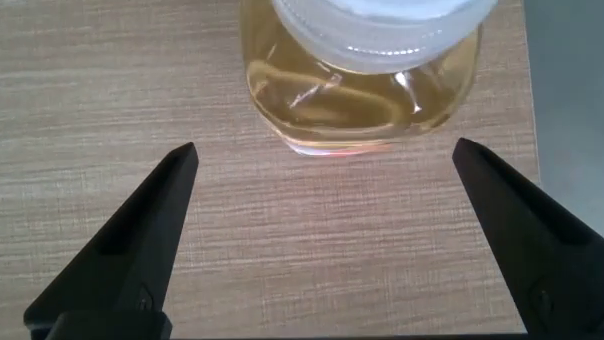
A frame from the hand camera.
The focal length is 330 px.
camera to the spot at pixel (70, 188) distance pls
(in centimeters) Answer: 22.0 cm, roughly.
Compute the norm of the vector from the spot at pixel (64, 91) to the spot at pixel (476, 292). (in centimeters) Answer: Just about 31.1 cm.
distance camera the spot at pixel (115, 111)
(in centimeters) Answer: 22.0 cm, roughly.
What is the distance between the camera and the spot at pixel (64, 91), in centimeters? Answer: It's roughly 22.1 cm from the lens.
Is the spot at pixel (476, 292) nearer than 49 cm to the camera or not? True or false? Answer: true
What is the direct line distance between the spot at pixel (70, 188) and the spot at pixel (437, 245), in centimeters? Answer: ~25.1 cm
Between the spot at pixel (505, 138) and the spot at pixel (115, 111), how far is it, in centimeters? Answer: About 26.3 cm, straight-line.
Has the spot at pixel (437, 245) got more than 9 cm of space between it and the camera? True or false? Answer: true
